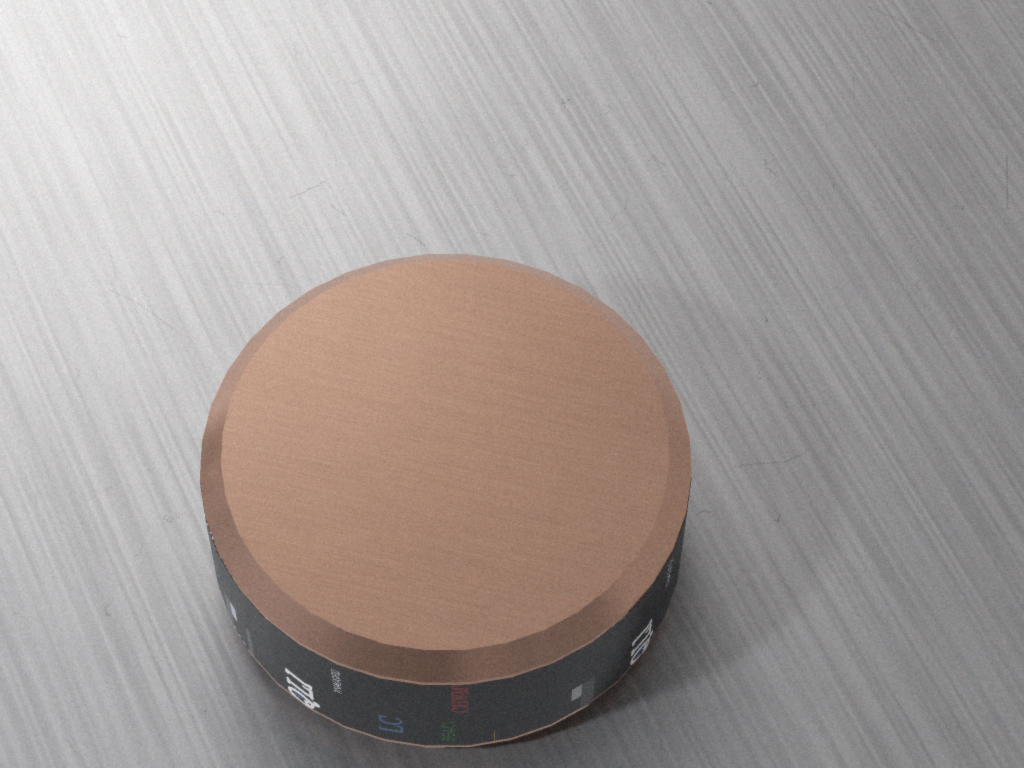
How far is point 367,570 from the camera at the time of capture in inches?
17.55

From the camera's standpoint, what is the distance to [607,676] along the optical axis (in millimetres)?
463

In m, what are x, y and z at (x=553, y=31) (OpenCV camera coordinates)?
(0.009, -0.072, 0.549)

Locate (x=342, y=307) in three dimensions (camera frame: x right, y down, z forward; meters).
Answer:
(-0.030, -0.014, 0.473)

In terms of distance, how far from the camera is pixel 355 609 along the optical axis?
0.442m

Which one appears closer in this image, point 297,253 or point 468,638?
point 468,638

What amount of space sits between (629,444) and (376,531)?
46mm

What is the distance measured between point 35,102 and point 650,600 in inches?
6.84

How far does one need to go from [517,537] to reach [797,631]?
62 mm

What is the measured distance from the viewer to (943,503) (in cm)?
49.3

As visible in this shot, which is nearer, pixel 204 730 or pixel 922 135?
pixel 204 730

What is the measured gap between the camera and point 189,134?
53.5 centimetres

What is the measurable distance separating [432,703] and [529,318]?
7.2cm

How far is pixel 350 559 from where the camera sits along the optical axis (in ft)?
1.466

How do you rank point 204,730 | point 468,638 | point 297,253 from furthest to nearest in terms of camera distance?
point 297,253 > point 204,730 > point 468,638

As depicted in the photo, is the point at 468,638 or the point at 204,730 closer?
the point at 468,638

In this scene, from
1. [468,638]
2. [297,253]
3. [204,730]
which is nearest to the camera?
[468,638]

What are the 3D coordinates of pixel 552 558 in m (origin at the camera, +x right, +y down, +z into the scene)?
(0.007, 0.029, 0.447)

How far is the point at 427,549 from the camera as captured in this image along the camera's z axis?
448mm

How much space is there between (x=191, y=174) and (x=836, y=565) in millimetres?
150

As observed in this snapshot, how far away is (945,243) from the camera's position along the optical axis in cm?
52.3

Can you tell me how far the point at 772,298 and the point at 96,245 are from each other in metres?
0.132

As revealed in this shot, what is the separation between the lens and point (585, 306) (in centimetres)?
47.3
